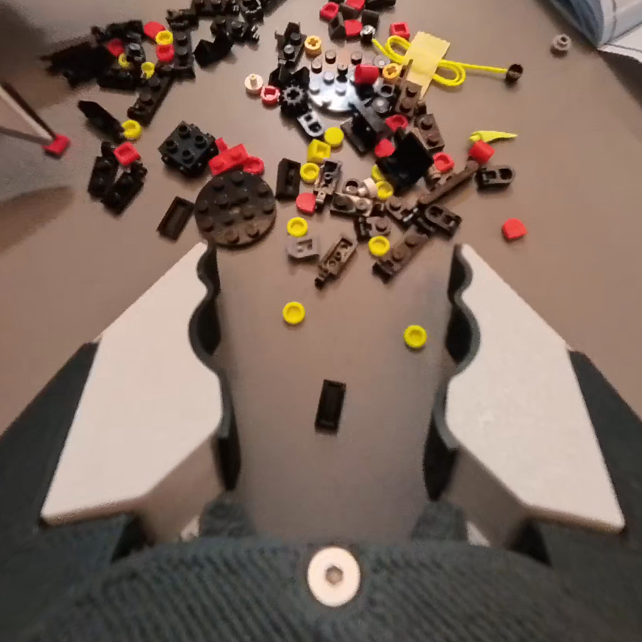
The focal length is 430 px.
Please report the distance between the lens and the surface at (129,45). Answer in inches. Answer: Close to 7.0 inches.
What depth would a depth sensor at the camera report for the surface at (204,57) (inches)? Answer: Its depth is about 7.1 inches.
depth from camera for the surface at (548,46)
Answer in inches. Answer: Around 7.1 inches.
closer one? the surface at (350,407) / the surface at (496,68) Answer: That's the surface at (350,407).
